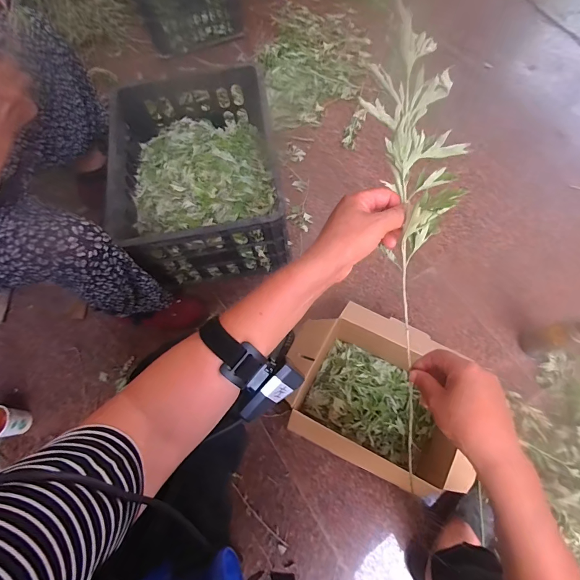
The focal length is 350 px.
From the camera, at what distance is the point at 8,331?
30.49 inches

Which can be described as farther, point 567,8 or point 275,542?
point 567,8

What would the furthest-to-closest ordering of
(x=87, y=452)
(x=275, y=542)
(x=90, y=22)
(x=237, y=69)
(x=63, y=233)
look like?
1. (x=90, y=22)
2. (x=237, y=69)
3. (x=275, y=542)
4. (x=63, y=233)
5. (x=87, y=452)

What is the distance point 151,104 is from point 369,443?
0.979m

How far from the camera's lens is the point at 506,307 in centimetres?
85.8

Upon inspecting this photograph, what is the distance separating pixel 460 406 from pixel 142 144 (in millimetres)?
913

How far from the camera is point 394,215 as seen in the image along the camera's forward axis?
13.13 inches

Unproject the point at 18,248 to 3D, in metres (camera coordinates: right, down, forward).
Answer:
(-0.368, -0.056, 0.483)

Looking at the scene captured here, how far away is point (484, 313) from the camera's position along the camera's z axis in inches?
33.74

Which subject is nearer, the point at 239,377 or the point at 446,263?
the point at 239,377

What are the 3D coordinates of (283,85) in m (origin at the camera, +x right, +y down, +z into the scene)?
(-0.019, -0.640, 1.104)

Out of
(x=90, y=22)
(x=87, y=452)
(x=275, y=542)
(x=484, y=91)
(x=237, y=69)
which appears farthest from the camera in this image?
(x=90, y=22)

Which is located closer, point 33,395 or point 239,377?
point 239,377

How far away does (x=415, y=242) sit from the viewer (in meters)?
0.359

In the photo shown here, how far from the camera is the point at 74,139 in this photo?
0.752 meters

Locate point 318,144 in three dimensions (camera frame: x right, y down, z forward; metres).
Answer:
(0.085, -0.429, 1.041)

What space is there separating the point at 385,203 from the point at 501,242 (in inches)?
28.68

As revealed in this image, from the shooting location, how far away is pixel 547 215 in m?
0.939

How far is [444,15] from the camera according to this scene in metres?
1.129

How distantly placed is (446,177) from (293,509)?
69.7cm

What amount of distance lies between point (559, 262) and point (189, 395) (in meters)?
0.997

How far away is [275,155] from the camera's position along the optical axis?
39.61 inches

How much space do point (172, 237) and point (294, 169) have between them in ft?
1.508
